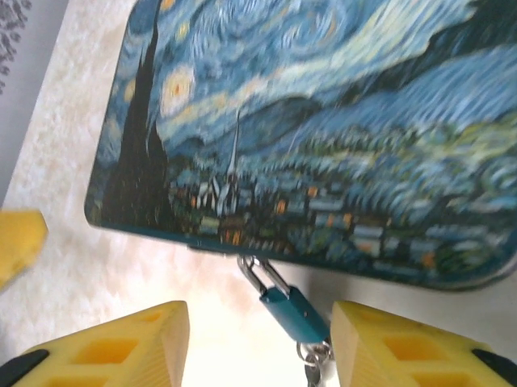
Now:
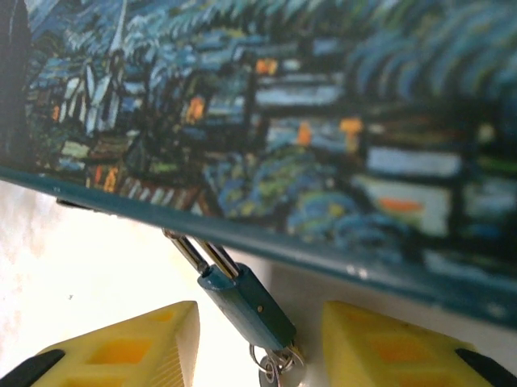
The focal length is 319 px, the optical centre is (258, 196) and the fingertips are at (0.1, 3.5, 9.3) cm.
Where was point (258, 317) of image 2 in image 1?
[304, 320]
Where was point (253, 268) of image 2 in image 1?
[299, 287]
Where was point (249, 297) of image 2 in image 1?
[297, 307]
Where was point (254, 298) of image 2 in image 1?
[300, 306]
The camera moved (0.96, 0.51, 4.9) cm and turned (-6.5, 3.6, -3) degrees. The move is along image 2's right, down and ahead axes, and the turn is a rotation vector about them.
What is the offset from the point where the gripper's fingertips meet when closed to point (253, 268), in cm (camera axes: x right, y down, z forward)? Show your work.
Match in image 1: (299, 287)
Lens distortion: small
Corrected for the turn = (299, 287) rotated by (6.5, -3.6, 3) degrees = (274, 250)
Shift in x = 274 - 253 = 21 px
Pixels from centre = 274 - 258 = 16 px
Depth = (focal length * move right - pixels from centre * move ahead) / shift = (319 * 0.96 - 16 * 4.9) / 21 = (306.24 - 78.4) / 21 = 227.84 / 21 = 10.8 cm
Right of the camera = (x - centre x) * depth / focal length = (253 - 258) * 10.8 / 319 = -0.2 cm
Down from the camera = (y - centre y) * depth / focal length = (268 - 196) * 10.8 / 319 = 2.4 cm
From the fingertips = (right, down, depth) - fingertips = (-0.2, 2.4, 10.8) - (0.1, 3.5, 9.3) = (-0.3, -1.1, 1.5) cm
Between the fingers? no
